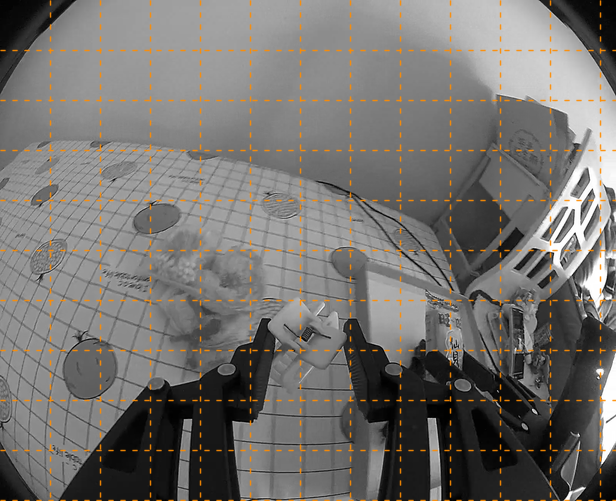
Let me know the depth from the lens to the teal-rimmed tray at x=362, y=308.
The teal-rimmed tray at x=362, y=308 sits about 27.7 centimeters away.

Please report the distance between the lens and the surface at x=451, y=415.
About 5.5 centimeters from the camera.

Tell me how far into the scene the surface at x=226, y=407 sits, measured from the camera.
I'd estimate 6.3 centimeters.

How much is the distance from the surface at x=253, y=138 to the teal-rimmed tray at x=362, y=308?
Roughly 43.1 centimeters in a straight line.

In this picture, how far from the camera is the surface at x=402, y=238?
Roughly 45.0 centimeters from the viewpoint.

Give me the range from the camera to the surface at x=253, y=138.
I'd estimate 47.0 centimeters.

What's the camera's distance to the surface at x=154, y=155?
Depth: 36.2 centimeters.

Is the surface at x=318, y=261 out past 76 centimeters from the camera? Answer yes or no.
no

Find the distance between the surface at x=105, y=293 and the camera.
Depth: 18.8 centimeters.

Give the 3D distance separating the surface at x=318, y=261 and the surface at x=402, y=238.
22.0 centimeters or so.

